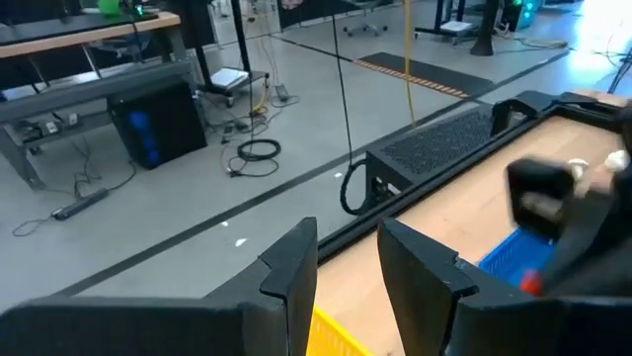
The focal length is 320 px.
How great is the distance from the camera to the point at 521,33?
399.7 cm

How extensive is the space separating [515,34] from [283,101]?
3206 mm

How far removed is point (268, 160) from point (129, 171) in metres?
0.937

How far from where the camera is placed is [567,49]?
3.407 metres

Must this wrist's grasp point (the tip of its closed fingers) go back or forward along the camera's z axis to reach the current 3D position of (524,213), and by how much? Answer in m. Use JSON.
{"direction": "forward", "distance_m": 0.131}

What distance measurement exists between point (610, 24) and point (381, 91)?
134.44 inches

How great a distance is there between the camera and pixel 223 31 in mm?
3783

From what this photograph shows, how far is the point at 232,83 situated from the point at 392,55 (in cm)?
188.7

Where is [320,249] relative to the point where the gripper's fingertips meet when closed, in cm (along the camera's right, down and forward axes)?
(-0.8, 6.3, 27.8)

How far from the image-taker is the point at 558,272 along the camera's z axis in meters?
0.166

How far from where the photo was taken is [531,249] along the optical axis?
36.8 cm

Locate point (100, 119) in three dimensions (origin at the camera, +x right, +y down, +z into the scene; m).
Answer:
(-1.624, -0.462, 2.359)

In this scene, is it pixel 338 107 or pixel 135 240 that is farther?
pixel 338 107

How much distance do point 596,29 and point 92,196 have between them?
5.468 meters

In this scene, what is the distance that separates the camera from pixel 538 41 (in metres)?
3.700

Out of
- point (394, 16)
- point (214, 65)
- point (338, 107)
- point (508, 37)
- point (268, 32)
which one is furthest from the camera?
point (394, 16)

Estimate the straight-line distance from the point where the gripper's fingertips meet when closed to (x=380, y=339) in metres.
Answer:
0.248

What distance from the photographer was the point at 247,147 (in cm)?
227.3

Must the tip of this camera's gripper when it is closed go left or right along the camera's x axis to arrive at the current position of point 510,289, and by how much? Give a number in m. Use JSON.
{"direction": "right", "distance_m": 0.027}

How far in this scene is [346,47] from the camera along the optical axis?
4.031m

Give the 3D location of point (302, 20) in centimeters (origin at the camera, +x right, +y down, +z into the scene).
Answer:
(-25.1, -253.5, 502.0)

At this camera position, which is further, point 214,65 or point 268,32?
point 268,32

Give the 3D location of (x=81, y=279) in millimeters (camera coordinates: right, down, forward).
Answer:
(-1079, 445, 1441)

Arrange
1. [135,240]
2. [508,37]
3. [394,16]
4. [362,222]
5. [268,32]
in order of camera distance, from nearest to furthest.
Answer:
1. [362,222]
2. [135,240]
3. [508,37]
4. [268,32]
5. [394,16]

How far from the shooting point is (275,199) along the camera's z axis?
1.788 metres

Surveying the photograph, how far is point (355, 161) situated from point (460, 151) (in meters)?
1.054
